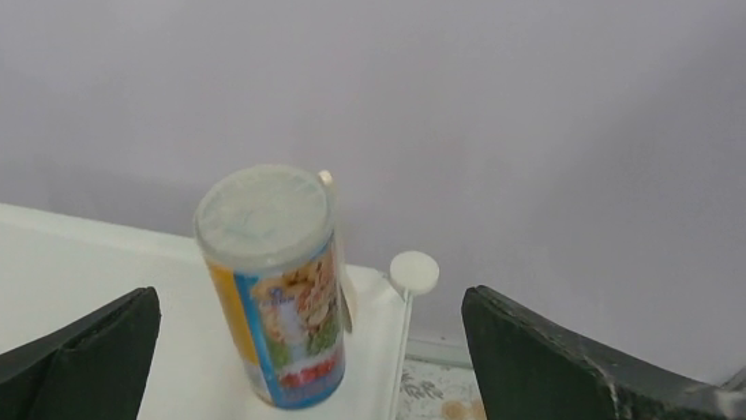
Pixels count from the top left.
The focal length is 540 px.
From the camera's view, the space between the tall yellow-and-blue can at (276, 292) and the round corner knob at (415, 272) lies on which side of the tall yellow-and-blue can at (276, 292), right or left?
right

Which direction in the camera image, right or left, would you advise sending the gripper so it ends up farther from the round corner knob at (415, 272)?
left

